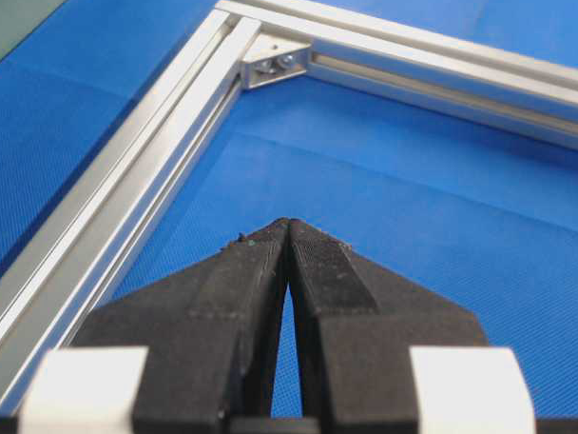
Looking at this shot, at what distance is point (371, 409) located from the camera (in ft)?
0.204

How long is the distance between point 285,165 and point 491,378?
243mm

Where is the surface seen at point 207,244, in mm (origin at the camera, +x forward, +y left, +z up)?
(270, 36, -12)

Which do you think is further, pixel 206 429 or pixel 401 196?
pixel 401 196

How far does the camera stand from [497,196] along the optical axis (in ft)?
0.980

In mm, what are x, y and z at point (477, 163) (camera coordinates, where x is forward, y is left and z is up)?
(312, -97, 28)

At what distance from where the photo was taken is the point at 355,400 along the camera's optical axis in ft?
0.208

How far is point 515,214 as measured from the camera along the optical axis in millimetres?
292

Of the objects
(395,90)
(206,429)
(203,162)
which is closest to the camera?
(206,429)

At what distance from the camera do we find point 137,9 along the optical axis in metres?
0.381

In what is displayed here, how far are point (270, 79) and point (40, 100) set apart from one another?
4.94 inches

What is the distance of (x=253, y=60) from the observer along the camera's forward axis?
324mm

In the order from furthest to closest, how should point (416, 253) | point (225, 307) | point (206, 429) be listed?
point (416, 253)
point (225, 307)
point (206, 429)

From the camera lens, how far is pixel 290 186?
0.295 m

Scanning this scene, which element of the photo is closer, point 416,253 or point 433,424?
point 433,424

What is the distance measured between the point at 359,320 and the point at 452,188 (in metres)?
0.237

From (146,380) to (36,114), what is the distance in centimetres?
28.7

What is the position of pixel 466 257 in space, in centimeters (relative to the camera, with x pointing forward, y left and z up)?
(27.4, -8.0, -1.8)

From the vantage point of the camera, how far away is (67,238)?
9.24 inches

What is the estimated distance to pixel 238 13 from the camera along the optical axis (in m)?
0.341

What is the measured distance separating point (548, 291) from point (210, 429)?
0.238 meters

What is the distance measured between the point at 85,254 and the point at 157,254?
1.58 inches
